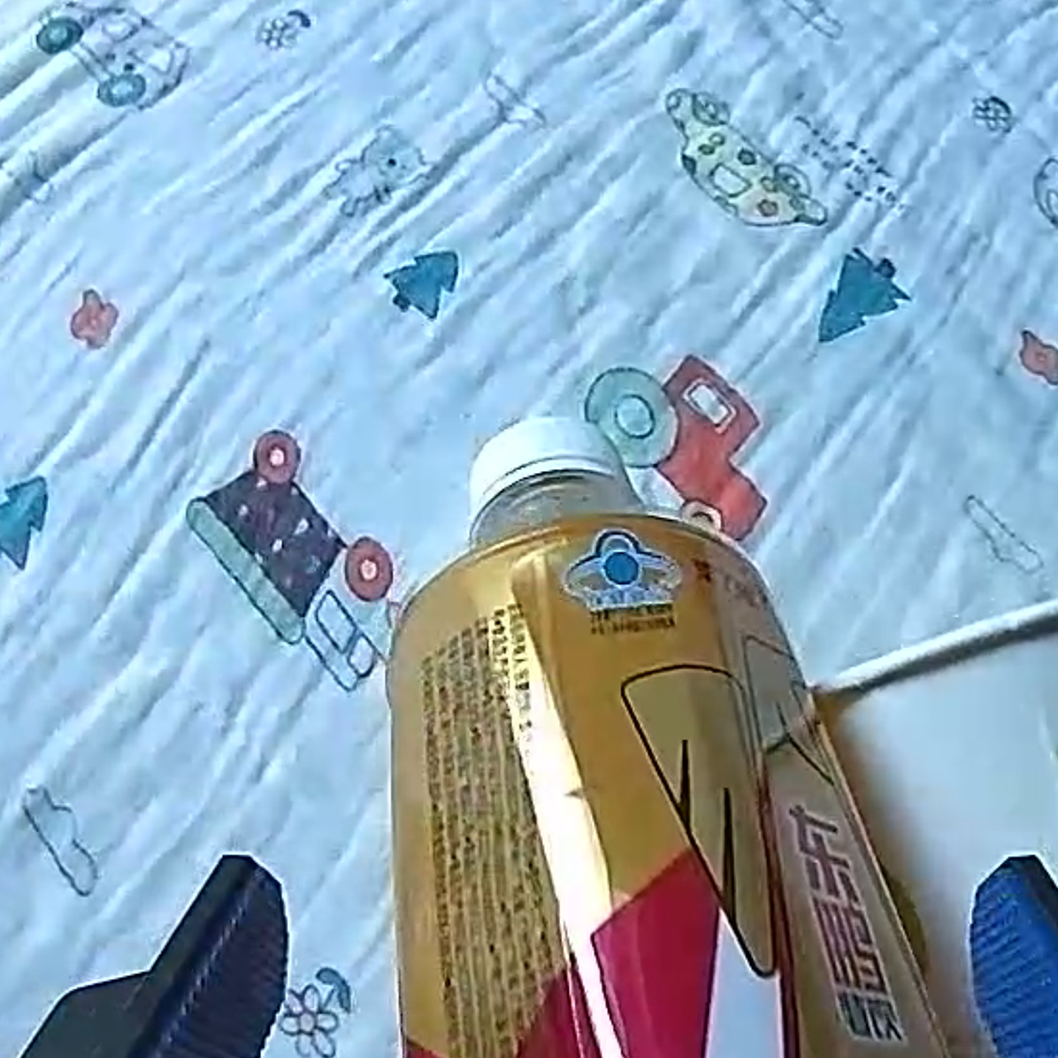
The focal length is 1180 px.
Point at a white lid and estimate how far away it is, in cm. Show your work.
Location: (541, 449)
Edges: (467, 477), (612, 446)
Span in the image = √((612 − 467)² + (477 − 446)²) = 148 px
Actual span ≈ 2.7 cm
Distance = focal length × actual span / span in the image = 1180 × 2.7 / 148 = 21.5 cm
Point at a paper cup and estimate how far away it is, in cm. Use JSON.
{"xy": [1053, 735], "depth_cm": 16.8}
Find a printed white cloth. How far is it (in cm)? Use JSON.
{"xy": [574, 68], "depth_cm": 28.4}
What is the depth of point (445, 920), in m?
0.14
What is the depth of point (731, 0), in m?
0.30
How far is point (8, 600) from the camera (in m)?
0.21
